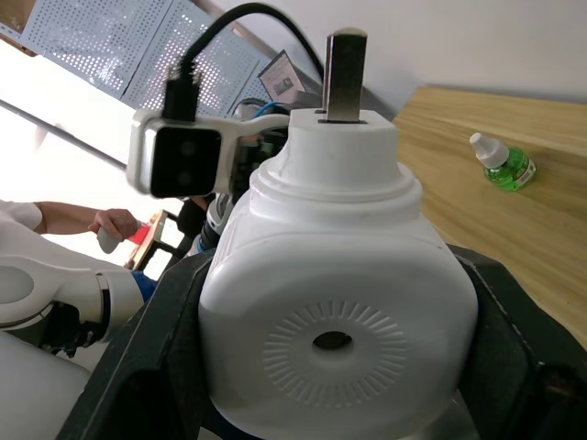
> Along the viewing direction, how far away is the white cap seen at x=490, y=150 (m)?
Roughly 0.410 m.
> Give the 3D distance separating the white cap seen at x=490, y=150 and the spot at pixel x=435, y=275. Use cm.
Roughly 41.0 cm.
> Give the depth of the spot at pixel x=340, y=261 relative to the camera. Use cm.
Roughly 6.4 cm.
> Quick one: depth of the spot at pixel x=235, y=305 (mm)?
Roughly 65 mm.
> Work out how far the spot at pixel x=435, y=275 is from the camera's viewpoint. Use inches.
Roughly 2.5 in.
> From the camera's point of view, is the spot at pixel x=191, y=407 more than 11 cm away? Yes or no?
No.
